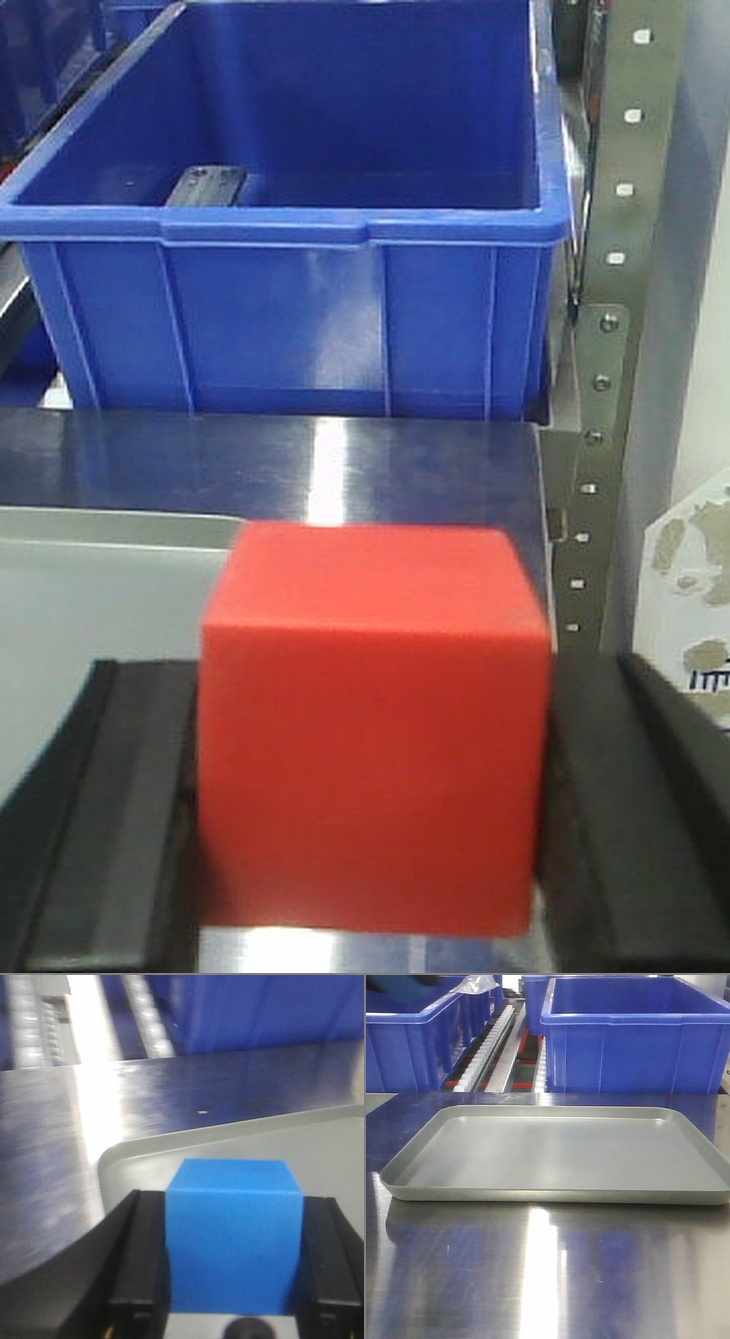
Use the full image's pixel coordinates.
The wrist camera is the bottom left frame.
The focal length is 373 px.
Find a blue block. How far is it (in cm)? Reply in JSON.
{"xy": [233, 1236], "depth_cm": 9.6}
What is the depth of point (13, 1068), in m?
0.461
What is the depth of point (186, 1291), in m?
0.101
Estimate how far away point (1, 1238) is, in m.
0.303
